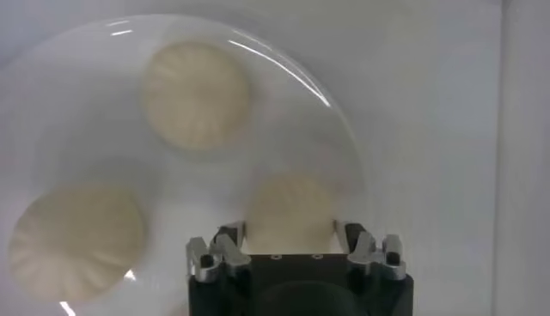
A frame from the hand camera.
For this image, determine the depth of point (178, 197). Around 22.6 cm.
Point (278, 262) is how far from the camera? Around 15.0 cm.
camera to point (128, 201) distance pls Around 21.2 cm.
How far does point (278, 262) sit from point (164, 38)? Around 18.1 cm.
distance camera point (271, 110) Around 24.3 cm.
